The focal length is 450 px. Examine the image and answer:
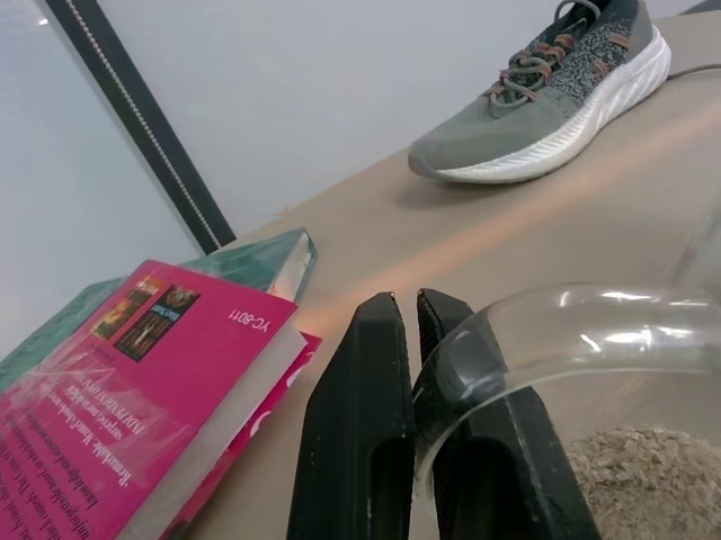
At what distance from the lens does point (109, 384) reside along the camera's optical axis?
0.212 m

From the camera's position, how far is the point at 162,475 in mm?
161

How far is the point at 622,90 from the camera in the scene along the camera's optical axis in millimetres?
369

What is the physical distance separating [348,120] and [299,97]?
0.082 m

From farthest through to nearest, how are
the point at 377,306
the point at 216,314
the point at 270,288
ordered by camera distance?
the point at 270,288, the point at 216,314, the point at 377,306

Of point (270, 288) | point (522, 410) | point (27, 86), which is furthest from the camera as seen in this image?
point (27, 86)

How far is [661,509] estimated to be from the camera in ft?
0.362

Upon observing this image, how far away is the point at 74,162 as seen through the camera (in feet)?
1.903

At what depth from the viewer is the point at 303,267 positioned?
34.0 cm

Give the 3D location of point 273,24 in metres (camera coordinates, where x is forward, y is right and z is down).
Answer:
(0.602, -0.120, -0.335)

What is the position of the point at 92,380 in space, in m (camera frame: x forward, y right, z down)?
(0.220, -0.133, 0.054)

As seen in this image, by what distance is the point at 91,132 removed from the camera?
1.909 ft

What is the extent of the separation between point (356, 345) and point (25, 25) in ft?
2.200

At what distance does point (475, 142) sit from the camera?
0.345 m

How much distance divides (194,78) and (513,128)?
444 millimetres

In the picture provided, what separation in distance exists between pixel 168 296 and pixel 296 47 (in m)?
0.496

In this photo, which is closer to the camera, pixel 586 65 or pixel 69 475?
pixel 69 475

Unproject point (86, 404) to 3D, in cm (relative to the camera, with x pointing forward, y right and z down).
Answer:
(20.8, -12.9, 6.2)

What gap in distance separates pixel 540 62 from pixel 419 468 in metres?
0.381

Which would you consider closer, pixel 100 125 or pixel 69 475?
pixel 69 475

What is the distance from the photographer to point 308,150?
675mm

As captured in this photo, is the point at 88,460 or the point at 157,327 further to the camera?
the point at 157,327

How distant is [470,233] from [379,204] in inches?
4.89
